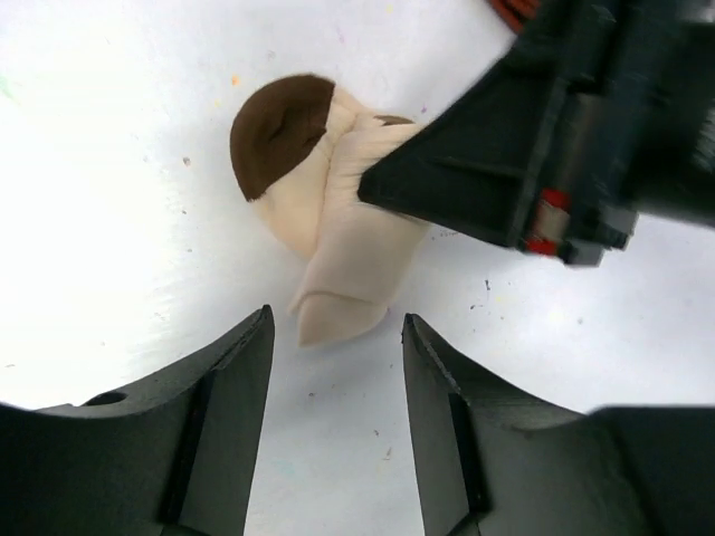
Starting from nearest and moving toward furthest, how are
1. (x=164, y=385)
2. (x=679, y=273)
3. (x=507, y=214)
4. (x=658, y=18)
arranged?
(x=164, y=385), (x=658, y=18), (x=507, y=214), (x=679, y=273)

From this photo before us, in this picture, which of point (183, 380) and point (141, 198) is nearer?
point (183, 380)

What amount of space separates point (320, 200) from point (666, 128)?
0.130m

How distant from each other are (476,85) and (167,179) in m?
0.133

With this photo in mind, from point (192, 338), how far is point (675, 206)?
0.619ft

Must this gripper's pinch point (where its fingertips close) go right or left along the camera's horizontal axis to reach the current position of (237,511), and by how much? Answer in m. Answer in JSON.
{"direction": "left", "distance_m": 0.023}

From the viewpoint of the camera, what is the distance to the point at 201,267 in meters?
0.198

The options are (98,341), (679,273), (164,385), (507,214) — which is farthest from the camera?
(679,273)

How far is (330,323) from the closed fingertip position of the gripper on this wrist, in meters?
0.038

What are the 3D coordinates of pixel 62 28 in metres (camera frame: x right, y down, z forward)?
(-0.118, -0.097, 0.174)

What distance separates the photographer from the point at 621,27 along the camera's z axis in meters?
0.119

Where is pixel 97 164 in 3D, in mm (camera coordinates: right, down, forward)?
(-108, -44, 181)

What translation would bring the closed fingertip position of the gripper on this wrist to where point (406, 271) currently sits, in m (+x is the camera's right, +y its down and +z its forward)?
(0.028, -0.017, 0.046)

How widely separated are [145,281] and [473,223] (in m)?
0.140

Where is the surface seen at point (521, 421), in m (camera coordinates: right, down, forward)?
(0.024, 0.022, 0.062)

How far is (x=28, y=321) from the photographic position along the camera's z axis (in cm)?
17.6

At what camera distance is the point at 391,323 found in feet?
0.761

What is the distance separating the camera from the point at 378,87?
221mm

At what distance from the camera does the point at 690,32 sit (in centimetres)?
11.4

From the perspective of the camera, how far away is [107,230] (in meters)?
0.184

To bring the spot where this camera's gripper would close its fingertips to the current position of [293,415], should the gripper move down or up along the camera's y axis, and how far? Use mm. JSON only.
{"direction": "down", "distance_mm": 54}

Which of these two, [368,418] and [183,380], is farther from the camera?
[368,418]

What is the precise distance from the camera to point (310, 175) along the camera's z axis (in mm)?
198

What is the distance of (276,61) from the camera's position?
0.203 meters

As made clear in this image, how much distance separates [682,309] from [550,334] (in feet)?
0.394

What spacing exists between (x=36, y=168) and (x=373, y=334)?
0.545 feet

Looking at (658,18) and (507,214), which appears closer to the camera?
(658,18)
